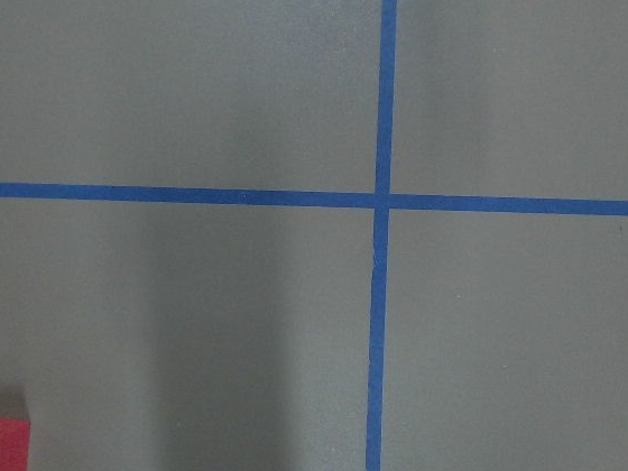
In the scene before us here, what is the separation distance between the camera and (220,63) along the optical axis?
0.354m

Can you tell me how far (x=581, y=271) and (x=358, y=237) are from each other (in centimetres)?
15.5

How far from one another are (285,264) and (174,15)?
0.612 feet

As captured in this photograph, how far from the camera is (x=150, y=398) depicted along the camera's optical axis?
36.1 centimetres

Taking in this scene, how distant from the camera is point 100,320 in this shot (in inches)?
14.20

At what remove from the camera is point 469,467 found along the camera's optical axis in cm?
35.5

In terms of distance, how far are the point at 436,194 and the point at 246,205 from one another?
13.1 centimetres

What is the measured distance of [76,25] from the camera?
35.7cm

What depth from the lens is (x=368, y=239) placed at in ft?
1.161

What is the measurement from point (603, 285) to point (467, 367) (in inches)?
4.30

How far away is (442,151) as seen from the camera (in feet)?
1.151

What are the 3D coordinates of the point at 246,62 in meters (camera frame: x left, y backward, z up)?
(0.046, -0.354, 0.119)

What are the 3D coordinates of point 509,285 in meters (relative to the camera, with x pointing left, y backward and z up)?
(-0.134, -0.351, -0.034)

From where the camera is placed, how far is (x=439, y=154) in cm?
35.1

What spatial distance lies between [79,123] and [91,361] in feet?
0.537

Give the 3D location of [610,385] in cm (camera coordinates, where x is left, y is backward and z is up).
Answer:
(-20.4, -35.0, -10.3)

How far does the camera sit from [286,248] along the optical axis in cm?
35.6

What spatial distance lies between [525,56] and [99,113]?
0.294 meters
